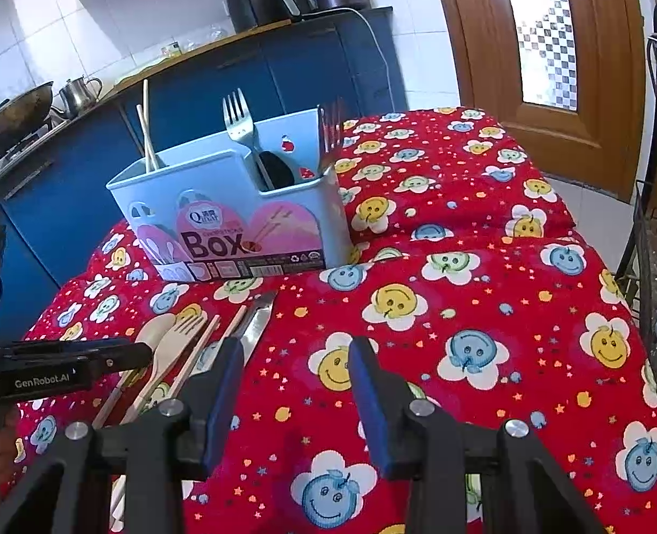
How far into the scene is the surface at (541, 56), counting from the camera? In centimeters, please. Tell me briefly.
Answer: About 90.9 centimeters.
Report the depth value at the surface at (119, 78). In centimeters, please. Tell me briefly.
Answer: Somewhere near 92.5 centimeters.
How far does the surface at (495, 504) lie from the point of view of this shot? In centimeters, please. Answer in a sentence.
Answer: The camera is 5.6 centimeters from the surface at (495, 504).
Please tell me the depth of the surface at (53, 306) as seen from the camera. In centimeters, please. Answer in a sentence.
Answer: The depth is 31.4 centimeters.
What's the depth of the surface at (139, 126) in this frame? In centimeters, please. Answer in a sentence.
Answer: I'd estimate 67.0 centimeters.
From the camera, how far is the surface at (201, 493)? In centimeters, please. Tell me briefly.
Answer: Somewhere near 13.5 centimeters.
Between the surface at (53, 306) and the surface at (541, 56), what's the distance? In centimeters, please. Tell me briefly.
Answer: Looks like 162.4 centimeters.
What is the depth value of the surface at (418, 406)? In centimeters, please. Tell me briefly.
Answer: Approximately 8.0 centimeters.
